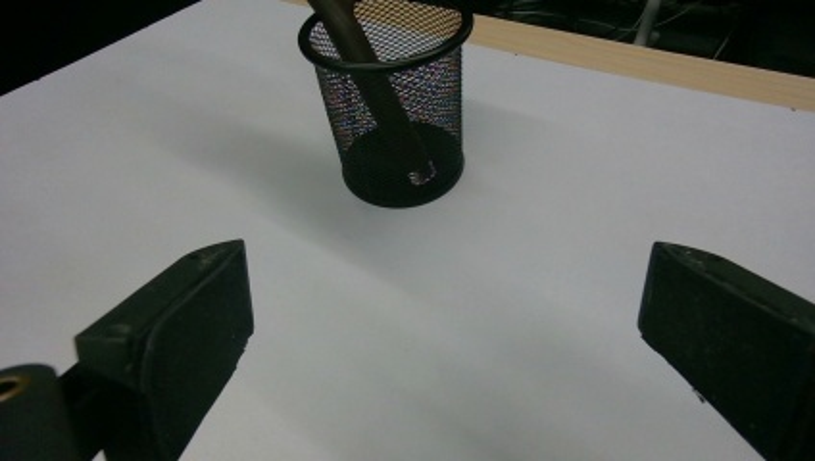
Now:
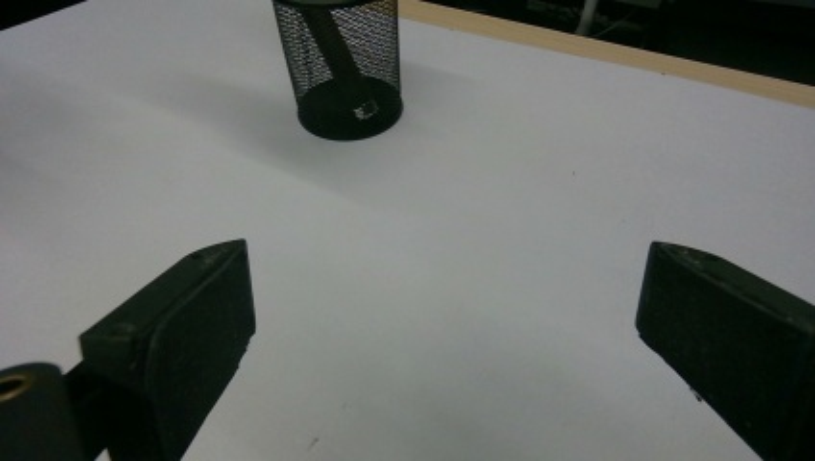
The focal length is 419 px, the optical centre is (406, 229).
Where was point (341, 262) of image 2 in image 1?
[396, 380]
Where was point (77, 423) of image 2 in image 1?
on the gripper
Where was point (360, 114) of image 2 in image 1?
[416, 180]
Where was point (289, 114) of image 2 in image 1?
[333, 171]
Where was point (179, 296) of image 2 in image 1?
on the gripper
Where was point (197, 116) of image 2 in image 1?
[235, 173]
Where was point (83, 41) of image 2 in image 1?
[125, 81]
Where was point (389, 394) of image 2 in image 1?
out of view
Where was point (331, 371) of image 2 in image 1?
out of view
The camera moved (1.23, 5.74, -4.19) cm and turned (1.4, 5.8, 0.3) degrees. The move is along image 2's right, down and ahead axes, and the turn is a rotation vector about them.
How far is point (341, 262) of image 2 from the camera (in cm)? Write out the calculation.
In image 1: (396, 380)
Lens distortion: small
Corrected for the turn = (396, 380) rotated by (-1.4, -5.8, -0.3) degrees = (354, 393)
Parallax in y = 393 − 262 = 131 px
Pixels from centre = 393 − 229 = 164 px
Depth = (focal length × move down − pixels from centre × move ahead) / parallax = (419 × 5.74 − 164 × (-4.19)) / 131 = (2405.06 − (-687.16)) / 131 = 3092.22 / 131 = 23.6 cm
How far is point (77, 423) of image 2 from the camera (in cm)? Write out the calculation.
In image 1: it moves with the camera, so can't triangulate
Depth ≈ 5.2 cm
